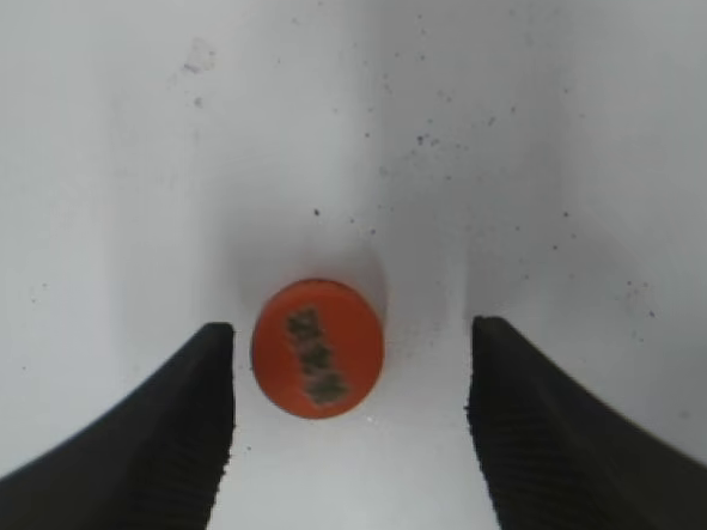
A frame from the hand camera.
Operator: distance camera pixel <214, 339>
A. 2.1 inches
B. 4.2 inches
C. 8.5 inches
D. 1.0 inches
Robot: B
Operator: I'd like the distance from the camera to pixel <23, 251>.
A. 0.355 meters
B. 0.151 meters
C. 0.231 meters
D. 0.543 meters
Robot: B
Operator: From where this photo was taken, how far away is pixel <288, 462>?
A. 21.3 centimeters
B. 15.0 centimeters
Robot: B
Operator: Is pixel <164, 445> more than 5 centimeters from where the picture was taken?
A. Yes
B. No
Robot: A
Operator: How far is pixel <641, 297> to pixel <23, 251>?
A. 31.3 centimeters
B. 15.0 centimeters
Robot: B
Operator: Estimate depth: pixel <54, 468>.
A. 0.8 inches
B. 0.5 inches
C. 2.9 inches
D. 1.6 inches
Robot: C
